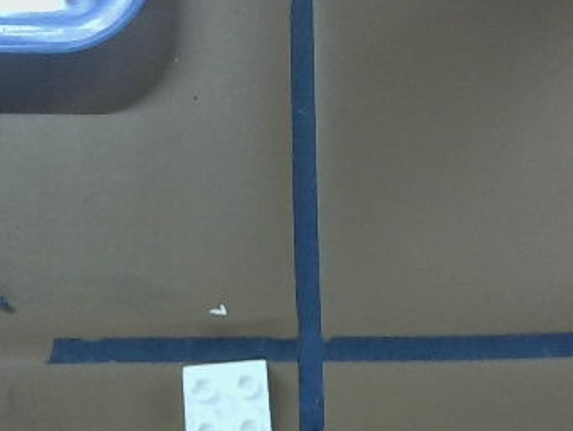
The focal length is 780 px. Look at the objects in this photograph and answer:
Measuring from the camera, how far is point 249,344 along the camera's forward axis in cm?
31.3

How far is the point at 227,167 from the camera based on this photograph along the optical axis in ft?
1.080

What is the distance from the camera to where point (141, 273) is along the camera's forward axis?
31.9 cm

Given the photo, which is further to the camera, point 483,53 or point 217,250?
point 483,53

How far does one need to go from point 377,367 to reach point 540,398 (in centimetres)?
6.7

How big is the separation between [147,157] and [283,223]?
64mm

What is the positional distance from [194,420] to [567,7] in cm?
24.0

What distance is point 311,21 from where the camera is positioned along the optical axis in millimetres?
344

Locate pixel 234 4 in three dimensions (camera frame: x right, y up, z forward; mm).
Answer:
(-23, 93, 345)

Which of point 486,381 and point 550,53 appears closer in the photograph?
point 486,381

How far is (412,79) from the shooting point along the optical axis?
1.114 ft

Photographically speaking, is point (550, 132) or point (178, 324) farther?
point (550, 132)

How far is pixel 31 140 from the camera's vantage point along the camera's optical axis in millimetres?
329

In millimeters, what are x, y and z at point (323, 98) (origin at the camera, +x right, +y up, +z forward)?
(16, 50, 337)

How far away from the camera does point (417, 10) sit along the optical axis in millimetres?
347

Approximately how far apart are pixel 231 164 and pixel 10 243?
0.097m

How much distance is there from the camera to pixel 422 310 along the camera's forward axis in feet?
1.044

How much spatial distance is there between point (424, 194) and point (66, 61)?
0.539 ft

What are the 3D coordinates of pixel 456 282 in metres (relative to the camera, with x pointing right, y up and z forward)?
(0.070, -0.027, 0.321)

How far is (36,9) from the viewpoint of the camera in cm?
34.1

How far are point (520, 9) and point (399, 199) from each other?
0.340 ft
